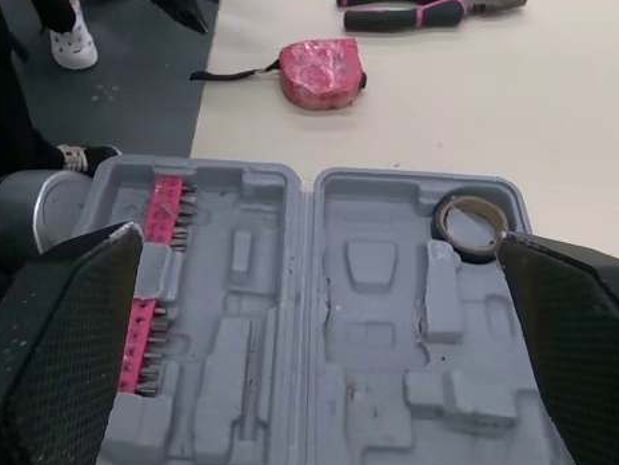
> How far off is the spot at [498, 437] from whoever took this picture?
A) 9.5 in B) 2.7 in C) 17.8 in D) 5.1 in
A) 9.5 in
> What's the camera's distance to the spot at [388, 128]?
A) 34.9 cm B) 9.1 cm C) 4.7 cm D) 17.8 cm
A) 34.9 cm
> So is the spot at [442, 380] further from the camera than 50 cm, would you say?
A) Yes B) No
B) No
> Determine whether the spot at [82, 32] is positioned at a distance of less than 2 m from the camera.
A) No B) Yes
B) Yes
